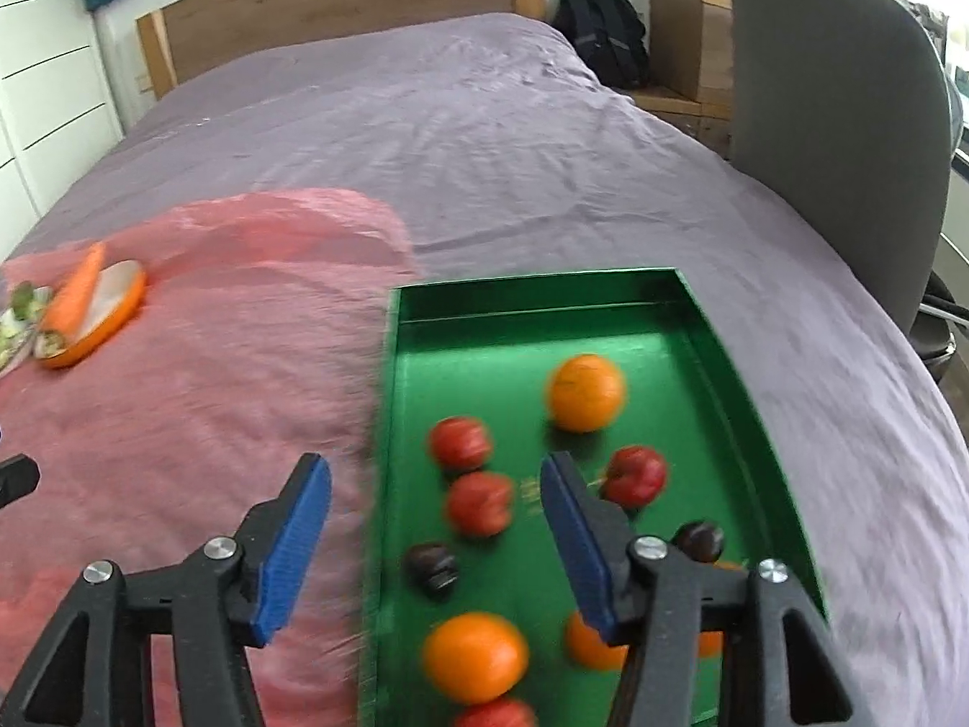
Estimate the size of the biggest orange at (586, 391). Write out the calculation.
True size ≈ 4.5 cm
Edge pixels: (586, 354), (586, 434)
Size in pixels = 434 - 354 = 80 px
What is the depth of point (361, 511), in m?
0.23
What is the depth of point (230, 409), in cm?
26.9
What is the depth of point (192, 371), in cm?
30.1
